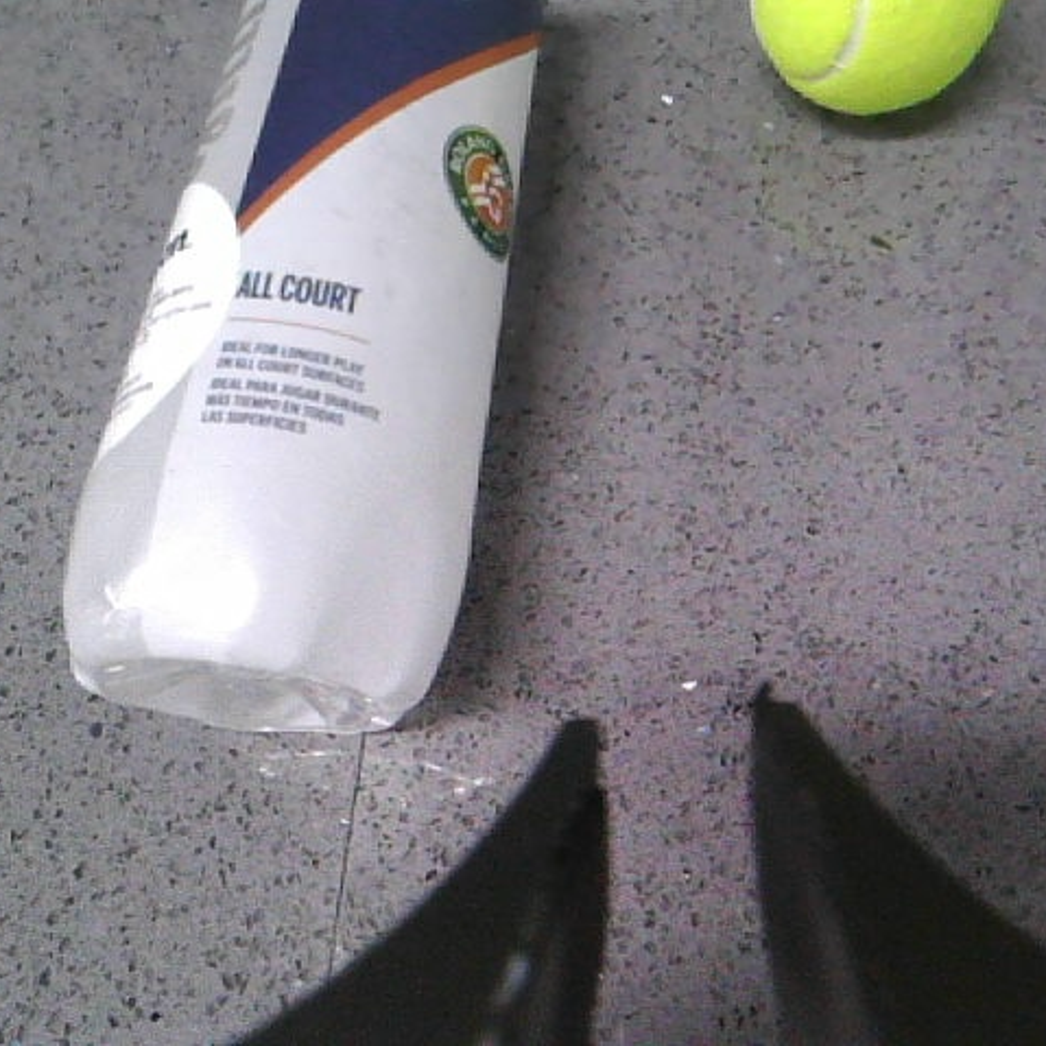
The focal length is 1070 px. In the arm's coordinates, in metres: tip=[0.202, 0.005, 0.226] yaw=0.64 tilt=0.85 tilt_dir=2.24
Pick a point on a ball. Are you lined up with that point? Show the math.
Ball: pixel (878, 49)
Where the gripper would land if lowered vertically: (714, 927)
Gap right in the image ≈ 0.051 m
Gap up in the image ≈ 0.204 m
Image right, in the arm's axes = (cos(yaw), sin(yaw)) = (cos(0.64), sin(0.64)) = (0.802, 0.597)
Image up, in the arm's axes = (-sin(yaw), cos(yaw)) = (-0.597, 0.802)
Move = gap right × image right + gap up × image up = 0.051 × (0.802, 0.597) + 0.204 × (-0.597, 0.802) = (-0.081, 0.194) m
Goal = tip + move = (0.202, 0.005) + (-0.081, 0.194) = (0.121, 0.199) m
Length of the move = √((-0.081)² + 0.194²) = 0.210 m
Lined up (within 0.02 m)? 0.210 ≥ 0.02, so no
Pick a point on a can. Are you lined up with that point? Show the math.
Can: pixel (319, 370)
Where the gripper would land if lowered vertically: (714, 927)
Gap right in the image ≈ -0.069 m
Gap up in the image ≈ 0.091 m
Image right, in the arm's axes = (cos(yaw), sin(yaw)) = (cos(0.64), sin(0.64)) = (0.802, 0.597)
Image up, in the arm's axes = (-sin(yaw), cos(yaw)) = (-0.597, 0.802)
Move = gap right × image right + gap up × image up = -0.069 × (0.802, 0.597) + 0.091 × (-0.597, 0.802) = (-0.110, 0.032) m
Goal = tip + move = (0.202, 0.005) + (-0.110, 0.032) = (0.092, 0.037) m
Length of the move = √((-0.110)² + 0.032²) = 0.115 m
Lined up (within 0.02 m)? 0.115 ≥ 0.02, so no
